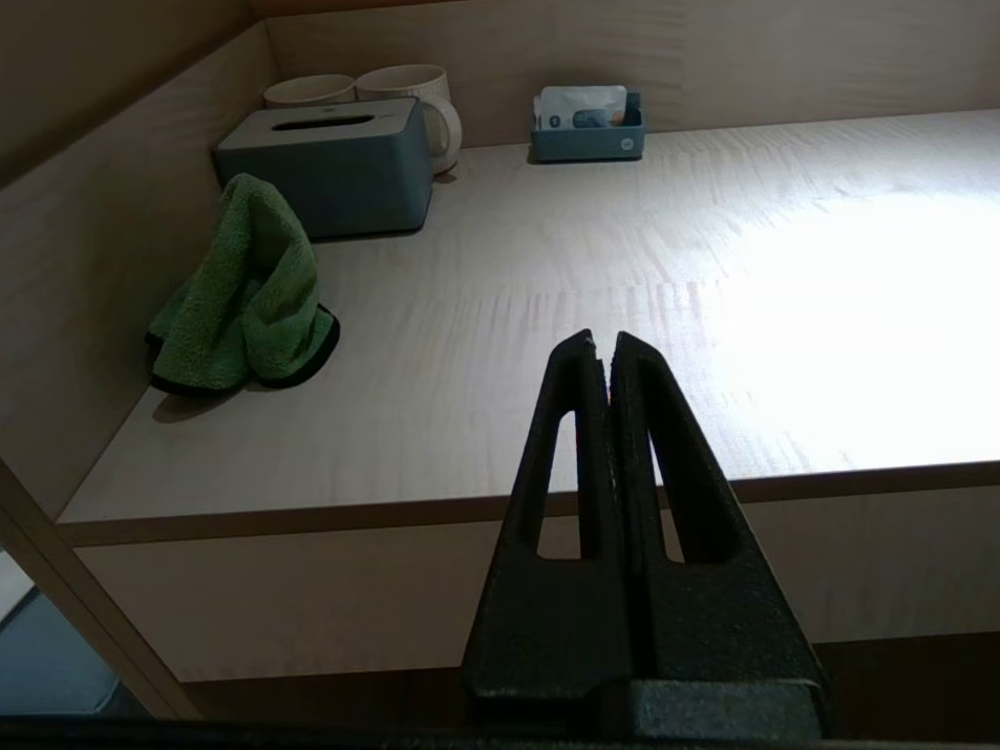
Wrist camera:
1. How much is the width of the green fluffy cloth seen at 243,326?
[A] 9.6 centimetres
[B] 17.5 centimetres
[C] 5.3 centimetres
[A] 9.6 centimetres
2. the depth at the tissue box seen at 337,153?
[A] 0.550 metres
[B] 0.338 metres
[A] 0.550 metres
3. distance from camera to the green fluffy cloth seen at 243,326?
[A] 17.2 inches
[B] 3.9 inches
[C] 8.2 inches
[A] 17.2 inches
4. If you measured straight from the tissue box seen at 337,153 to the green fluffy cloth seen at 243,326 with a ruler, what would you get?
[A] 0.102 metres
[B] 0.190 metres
[B] 0.190 metres
